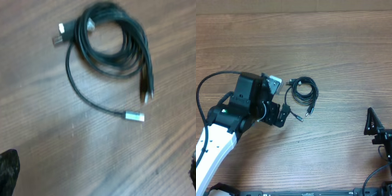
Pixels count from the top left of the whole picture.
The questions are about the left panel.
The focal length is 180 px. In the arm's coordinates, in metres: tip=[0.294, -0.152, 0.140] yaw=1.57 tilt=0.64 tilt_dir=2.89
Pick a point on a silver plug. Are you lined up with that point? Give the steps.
Silver plug: at (134, 116)
Going straight down, the gripper lands at: (86, 139)
Offset right in the picture ≈ 0.068 m
Offset up in the picture ≈ 0.033 m
Picture right, in the arm's axes = (cos(yaw), sin(yaw)) = (cos(1.57), sin(1.57)) = (0.001, 1.000)
Picture up, in the arm's axes = (-sin(yaw), cos(yaw)) = (-1.000, 0.001)
Move = offset right × picture right + offset up × picture up = 0.068 × (0.001, 1.000) + 0.033 × (-1.000, 0.001) = (-0.033, 0.068) m
New position = tip + move = (0.294, -0.152) + (-0.033, 0.068) = (0.261, -0.084) m
Distance to move = √((-0.033)² + 0.068²) = 0.076 m
Lined up (within 0.02 m)? 0.076 ≥ 0.02, so no
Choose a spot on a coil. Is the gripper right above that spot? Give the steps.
Coil: at (112, 38)
Going straight down, the gripper lands at: (86, 139)
Offset right in the picture ≈ 0.035 m
Offset up in the picture ≈ 0.150 m
Picture right, in the arm's axes = (cos(yaw), sin(yaw)) = (cos(1.57), sin(1.57)) = (0.001, 1.000)
Picture up, in the arm's axes = (-sin(yaw), cos(yaw)) = (-1.000, 0.001)
Move = offset right × picture right + offset up × picture up = 0.035 × (0.001, 1.000) + 0.150 × (-1.000, 0.001) = (-0.150, 0.035) m
New position = tip + move = (0.294, -0.152) + (-0.150, 0.035) = (0.144, -0.117) m
Distance to move = √((-0.150)² + 0.035²) = 0.154 m
Lined up (within 0.02 m)? 0.154 ≥ 0.02, so no
